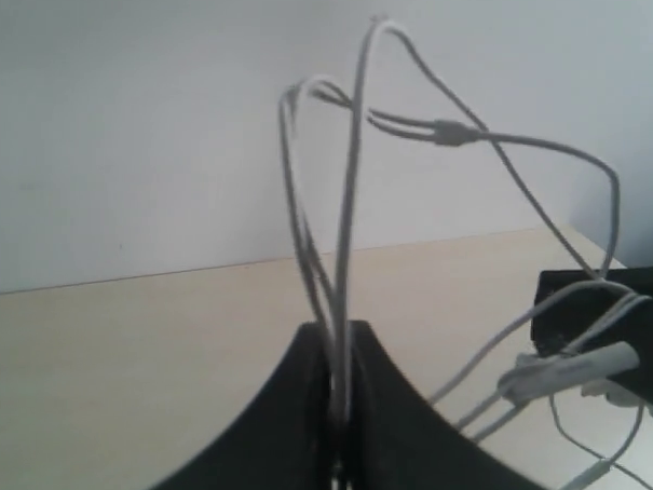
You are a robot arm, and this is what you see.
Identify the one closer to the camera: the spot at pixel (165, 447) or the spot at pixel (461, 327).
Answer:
The spot at pixel (165, 447).
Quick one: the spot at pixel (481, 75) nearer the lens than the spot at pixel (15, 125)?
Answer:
Nope.
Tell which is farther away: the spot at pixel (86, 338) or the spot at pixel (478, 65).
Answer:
The spot at pixel (478, 65).
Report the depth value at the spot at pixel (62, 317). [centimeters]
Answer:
55.1 cm.
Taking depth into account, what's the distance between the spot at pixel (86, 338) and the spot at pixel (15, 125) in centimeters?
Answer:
21.3 cm.
